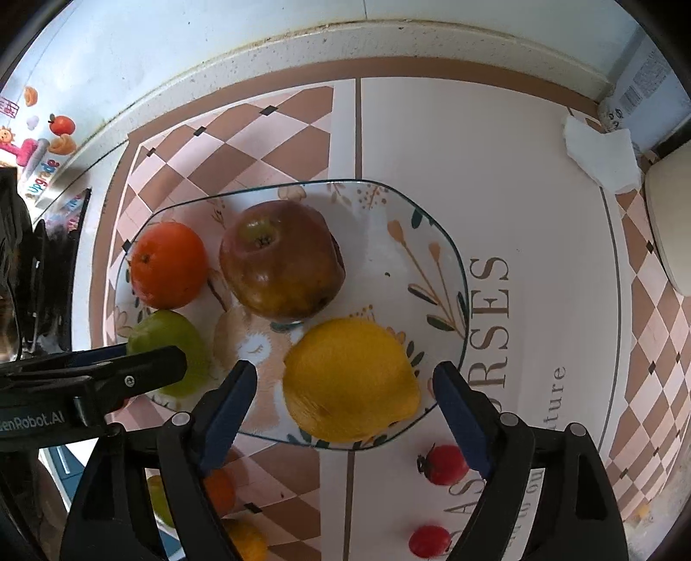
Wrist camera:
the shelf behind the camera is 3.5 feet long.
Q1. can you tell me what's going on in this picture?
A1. a black robot gripper is reaching over a patterned plate holding red, green, brownish and yellow fruit, with small red tomato-like things nearby on a checked table covering.

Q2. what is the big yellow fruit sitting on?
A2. a white patterned plate

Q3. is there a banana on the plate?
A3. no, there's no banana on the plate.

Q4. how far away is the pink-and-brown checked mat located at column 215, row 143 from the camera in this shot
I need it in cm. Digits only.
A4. 20.5

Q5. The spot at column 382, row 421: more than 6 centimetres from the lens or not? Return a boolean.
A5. true

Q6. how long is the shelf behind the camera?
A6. 3.5 feet

